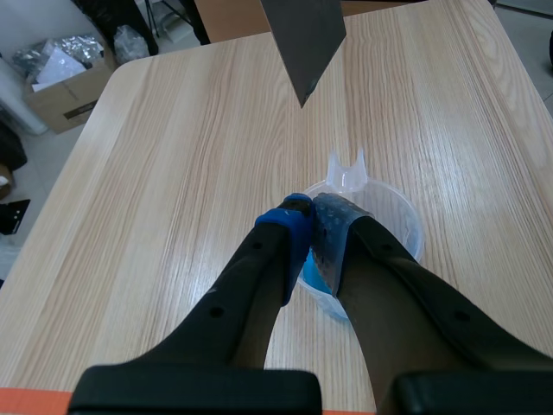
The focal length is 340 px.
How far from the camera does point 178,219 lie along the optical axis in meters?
0.379

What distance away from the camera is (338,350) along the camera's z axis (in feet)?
0.871

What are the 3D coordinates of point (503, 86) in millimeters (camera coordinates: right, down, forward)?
(249, -141, 374)

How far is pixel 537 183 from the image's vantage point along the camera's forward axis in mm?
303

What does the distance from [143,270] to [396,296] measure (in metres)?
0.332

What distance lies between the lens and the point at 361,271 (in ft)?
0.266

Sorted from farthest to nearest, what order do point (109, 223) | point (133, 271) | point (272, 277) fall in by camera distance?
point (109, 223) > point (133, 271) > point (272, 277)

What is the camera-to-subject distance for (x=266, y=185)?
14.77 inches

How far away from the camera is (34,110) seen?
69.80 inches

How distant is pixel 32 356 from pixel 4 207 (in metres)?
1.635

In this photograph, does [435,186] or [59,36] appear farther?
[59,36]

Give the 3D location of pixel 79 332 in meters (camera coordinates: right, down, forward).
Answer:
(-0.195, 0.116, 0.329)

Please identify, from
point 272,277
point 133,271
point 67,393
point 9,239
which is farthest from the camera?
point 9,239

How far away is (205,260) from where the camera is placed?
13.41 inches

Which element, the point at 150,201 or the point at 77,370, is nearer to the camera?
the point at 77,370

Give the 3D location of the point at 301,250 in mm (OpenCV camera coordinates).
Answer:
(6, 11, 100)

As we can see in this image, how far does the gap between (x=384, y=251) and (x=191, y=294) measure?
0.912 feet

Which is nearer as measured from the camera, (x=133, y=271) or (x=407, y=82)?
(x=133, y=271)

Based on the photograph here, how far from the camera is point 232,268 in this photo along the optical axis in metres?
0.070

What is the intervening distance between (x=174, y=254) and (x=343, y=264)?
11.55 inches

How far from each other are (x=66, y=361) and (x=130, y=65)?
19.74 inches

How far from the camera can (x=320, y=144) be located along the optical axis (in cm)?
39.0
